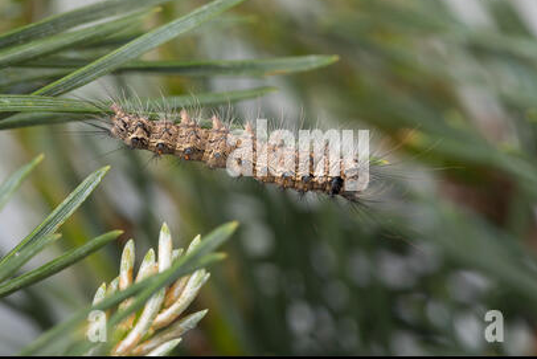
Does the gap between the lens and the caterpillar body segment at x=237, y=153 exceed 200 mm? True or false?
false
How far into the scene is pixel x=150, y=118, counting from the camera?
~112 mm
Depth comparison between pixel x=147, y=134 and pixel x=228, y=314: which is farther?
pixel x=228, y=314
